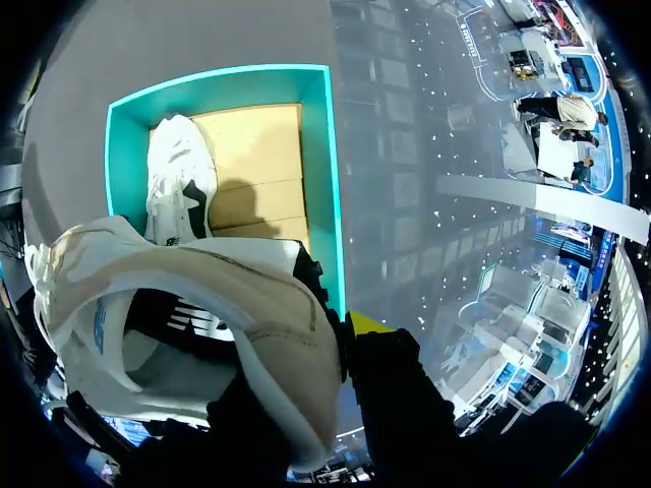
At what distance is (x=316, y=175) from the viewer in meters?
0.304

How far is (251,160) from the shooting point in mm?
334

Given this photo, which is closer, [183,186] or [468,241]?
[183,186]

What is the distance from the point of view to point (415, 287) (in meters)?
0.556

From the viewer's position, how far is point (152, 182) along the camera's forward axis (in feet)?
0.703

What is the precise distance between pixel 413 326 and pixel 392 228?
356 mm

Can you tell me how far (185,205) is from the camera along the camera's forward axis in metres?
0.235

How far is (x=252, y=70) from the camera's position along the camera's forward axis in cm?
18.8

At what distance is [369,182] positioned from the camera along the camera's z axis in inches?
16.94

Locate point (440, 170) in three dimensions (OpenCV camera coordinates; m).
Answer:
(0.289, -0.168, 0.493)

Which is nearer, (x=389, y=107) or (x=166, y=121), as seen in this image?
(x=166, y=121)

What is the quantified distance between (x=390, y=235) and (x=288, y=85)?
1.211 ft

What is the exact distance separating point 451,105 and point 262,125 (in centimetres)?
51.3

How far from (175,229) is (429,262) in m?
0.585

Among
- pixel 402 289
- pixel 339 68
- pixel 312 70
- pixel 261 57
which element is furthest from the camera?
pixel 402 289

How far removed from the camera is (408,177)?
1.515 ft

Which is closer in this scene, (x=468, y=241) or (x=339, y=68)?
(x=339, y=68)

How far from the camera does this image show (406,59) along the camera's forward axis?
1.267 ft

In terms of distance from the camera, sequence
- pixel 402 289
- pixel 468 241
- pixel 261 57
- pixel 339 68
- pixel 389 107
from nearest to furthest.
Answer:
pixel 261 57 → pixel 339 68 → pixel 389 107 → pixel 402 289 → pixel 468 241

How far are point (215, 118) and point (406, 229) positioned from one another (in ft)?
1.531

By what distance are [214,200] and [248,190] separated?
0.209ft

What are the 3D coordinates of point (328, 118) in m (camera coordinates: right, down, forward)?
(-0.003, -0.141, 0.236)

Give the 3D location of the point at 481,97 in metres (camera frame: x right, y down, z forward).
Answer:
(0.535, -0.486, 0.503)
